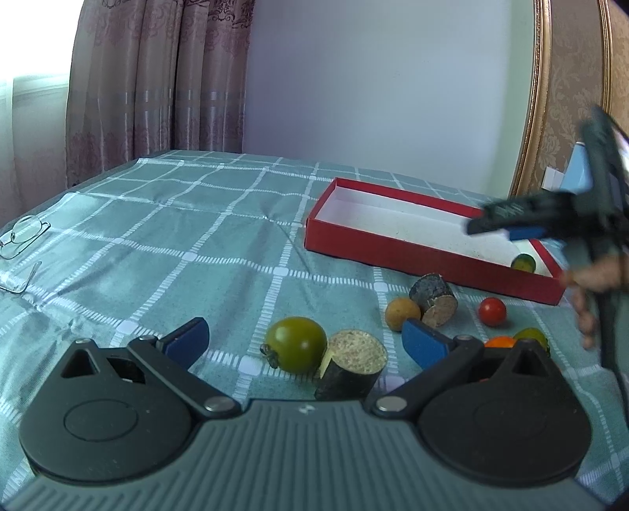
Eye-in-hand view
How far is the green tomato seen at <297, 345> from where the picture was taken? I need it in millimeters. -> about 155 mm
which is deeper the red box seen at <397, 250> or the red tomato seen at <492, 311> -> the red box
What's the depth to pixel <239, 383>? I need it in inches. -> about 6.0 in
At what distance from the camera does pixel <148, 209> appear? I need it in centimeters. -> about 33.7 cm
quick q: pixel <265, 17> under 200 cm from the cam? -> yes
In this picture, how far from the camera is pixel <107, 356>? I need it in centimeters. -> about 7.7 cm
